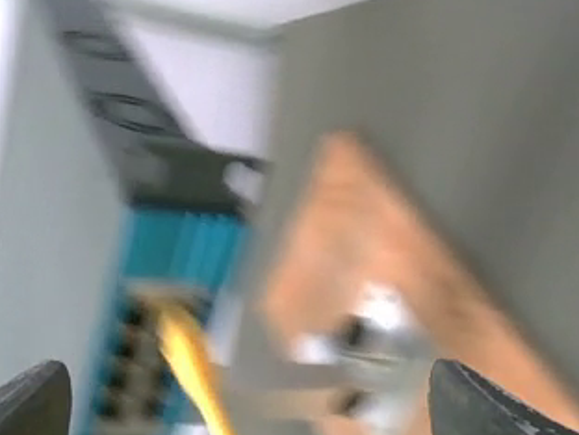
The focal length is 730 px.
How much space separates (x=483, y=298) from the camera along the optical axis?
0.499m

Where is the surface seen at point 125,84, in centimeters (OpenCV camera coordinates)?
(-6.9, -5.5, 30.7)

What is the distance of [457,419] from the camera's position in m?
0.128

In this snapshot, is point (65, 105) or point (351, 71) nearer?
point (65, 105)

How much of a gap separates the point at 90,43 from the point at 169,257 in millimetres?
156

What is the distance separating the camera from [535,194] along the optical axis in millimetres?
481

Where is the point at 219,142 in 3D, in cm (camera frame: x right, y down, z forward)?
(-9.1, -9.6, 95.2)

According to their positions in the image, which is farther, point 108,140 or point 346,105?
point 346,105

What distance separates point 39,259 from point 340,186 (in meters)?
0.401

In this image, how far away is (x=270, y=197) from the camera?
84.1 centimetres

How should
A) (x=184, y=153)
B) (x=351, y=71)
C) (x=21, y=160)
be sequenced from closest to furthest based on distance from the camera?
(x=184, y=153), (x=21, y=160), (x=351, y=71)

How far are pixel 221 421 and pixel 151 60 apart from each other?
746 millimetres

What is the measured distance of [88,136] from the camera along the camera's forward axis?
0.845ft

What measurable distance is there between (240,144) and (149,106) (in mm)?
673

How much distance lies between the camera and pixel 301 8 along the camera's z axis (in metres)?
0.796

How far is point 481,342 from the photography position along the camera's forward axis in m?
0.489

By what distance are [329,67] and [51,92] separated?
467mm

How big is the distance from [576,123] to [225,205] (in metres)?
0.308

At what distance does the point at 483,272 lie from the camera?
0.513m

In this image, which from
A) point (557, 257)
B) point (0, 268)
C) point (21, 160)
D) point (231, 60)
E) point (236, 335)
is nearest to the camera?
point (21, 160)

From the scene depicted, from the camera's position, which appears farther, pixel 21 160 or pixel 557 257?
pixel 557 257

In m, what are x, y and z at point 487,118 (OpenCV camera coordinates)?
(0.142, -0.071, 0.534)

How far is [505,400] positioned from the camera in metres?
0.116
